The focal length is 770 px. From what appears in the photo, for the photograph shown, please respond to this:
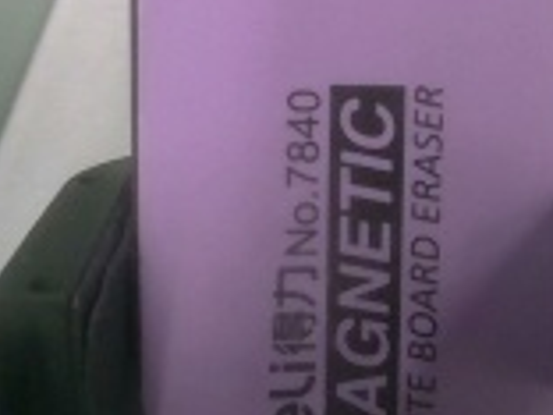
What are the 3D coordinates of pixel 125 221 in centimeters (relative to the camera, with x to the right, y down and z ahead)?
(-1.6, 0.1, 8.3)

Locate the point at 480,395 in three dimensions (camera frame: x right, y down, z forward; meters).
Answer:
(0.021, 0.019, 0.081)

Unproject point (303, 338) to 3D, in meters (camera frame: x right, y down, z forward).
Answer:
(0.003, 0.013, 0.077)

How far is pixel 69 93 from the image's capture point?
164 mm

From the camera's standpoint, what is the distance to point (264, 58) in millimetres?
75

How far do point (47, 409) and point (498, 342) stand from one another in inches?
1.78

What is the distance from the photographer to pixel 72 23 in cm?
16.7

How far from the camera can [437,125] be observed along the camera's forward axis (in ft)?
0.26

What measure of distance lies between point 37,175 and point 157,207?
91 mm

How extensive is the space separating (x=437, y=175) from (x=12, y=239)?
10.5 centimetres

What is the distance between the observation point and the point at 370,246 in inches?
3.05

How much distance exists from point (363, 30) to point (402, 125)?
0.01 meters

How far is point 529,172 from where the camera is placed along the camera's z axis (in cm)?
8.1

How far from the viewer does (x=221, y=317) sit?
3.02 inches

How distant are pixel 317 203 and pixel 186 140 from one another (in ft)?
0.05

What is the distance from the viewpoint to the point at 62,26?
167mm

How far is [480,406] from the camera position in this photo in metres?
0.08

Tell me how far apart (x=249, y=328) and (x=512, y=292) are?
28mm
